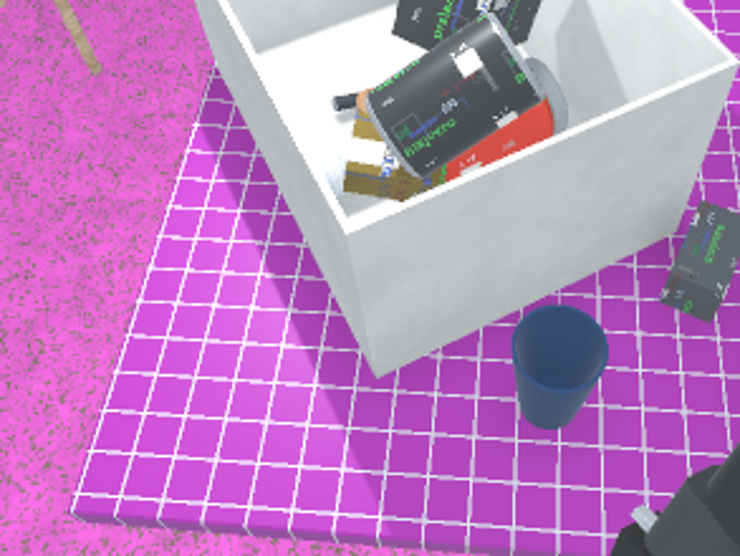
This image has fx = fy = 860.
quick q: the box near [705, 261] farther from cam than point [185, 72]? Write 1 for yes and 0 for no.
0
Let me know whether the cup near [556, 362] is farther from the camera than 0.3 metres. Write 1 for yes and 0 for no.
1
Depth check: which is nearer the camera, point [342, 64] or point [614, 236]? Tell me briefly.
Point [614, 236] is in front.
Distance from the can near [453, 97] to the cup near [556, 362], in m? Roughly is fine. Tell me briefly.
Somewhere around 0.24 metres.
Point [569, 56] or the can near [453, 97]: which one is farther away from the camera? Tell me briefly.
I'd go with point [569, 56].
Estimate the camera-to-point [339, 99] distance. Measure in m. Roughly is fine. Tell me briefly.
I'd estimate 0.83 metres.
